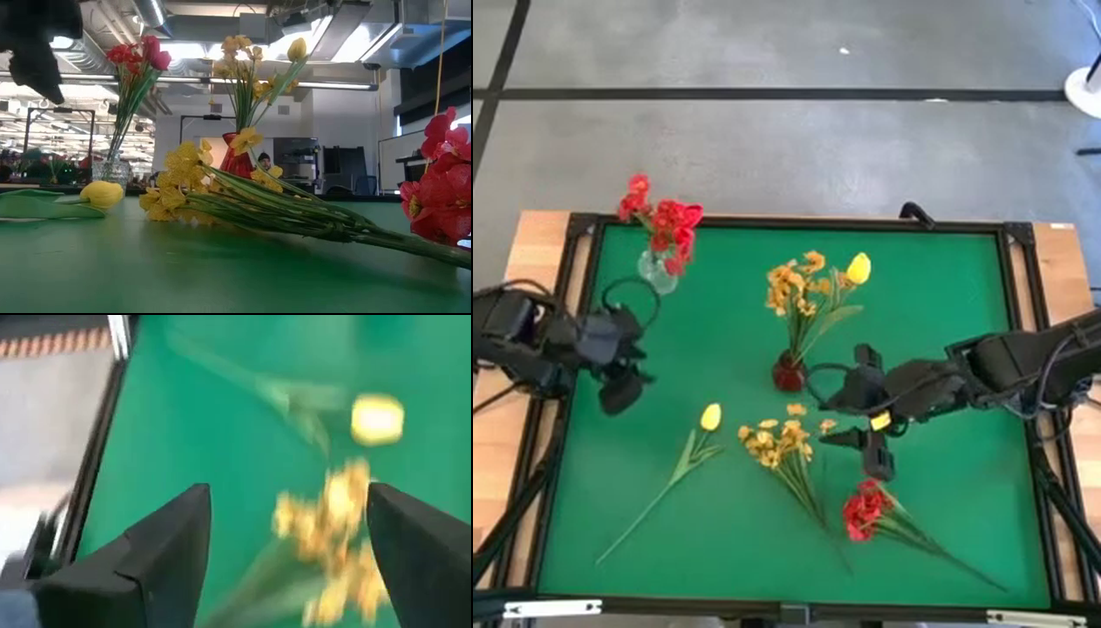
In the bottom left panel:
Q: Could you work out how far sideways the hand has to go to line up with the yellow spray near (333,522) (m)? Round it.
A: 0.06m right
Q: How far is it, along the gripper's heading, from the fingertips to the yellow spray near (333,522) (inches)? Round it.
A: 7in
